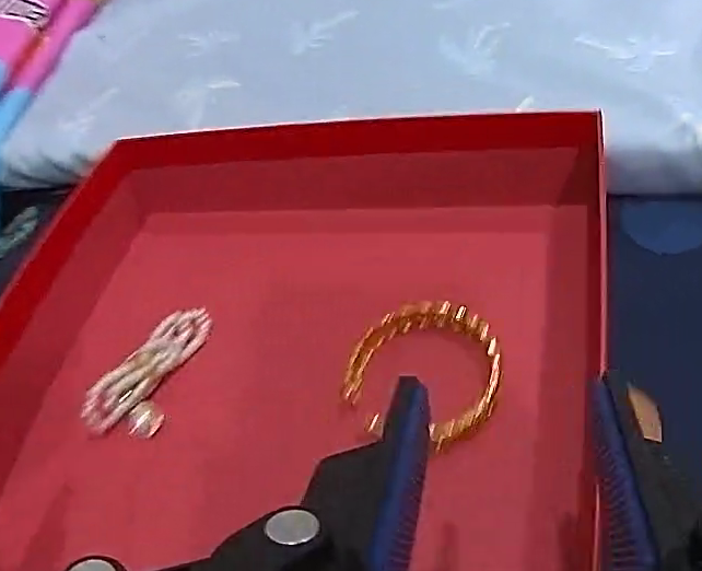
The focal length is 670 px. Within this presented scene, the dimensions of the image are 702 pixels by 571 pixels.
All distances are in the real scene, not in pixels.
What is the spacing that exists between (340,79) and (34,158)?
0.660ft

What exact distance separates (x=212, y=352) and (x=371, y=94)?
0.482ft

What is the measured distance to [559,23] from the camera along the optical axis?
328 millimetres

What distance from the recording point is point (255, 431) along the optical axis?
9.79 inches

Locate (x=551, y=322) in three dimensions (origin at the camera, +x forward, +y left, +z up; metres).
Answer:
(0.244, -0.074, -0.014)

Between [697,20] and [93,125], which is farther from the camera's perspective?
[93,125]

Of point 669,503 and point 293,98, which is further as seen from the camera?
point 293,98

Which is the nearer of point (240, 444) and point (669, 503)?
point (669, 503)

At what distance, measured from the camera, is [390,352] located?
0.254 meters

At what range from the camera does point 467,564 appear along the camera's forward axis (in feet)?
0.631

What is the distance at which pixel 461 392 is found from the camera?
0.769ft

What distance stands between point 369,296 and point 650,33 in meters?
0.197

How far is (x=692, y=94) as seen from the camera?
0.261 meters

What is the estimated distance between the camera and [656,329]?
0.747 ft

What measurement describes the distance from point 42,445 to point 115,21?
34.0cm

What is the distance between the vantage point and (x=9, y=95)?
0.425 metres

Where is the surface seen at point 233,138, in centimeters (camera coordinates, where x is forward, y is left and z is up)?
(30.6, 5.6, 6.6)

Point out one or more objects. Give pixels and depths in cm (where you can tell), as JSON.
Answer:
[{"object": "red tray", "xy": [243, 142], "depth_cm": 30.5}, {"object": "gold bangle", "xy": [429, 372]}]
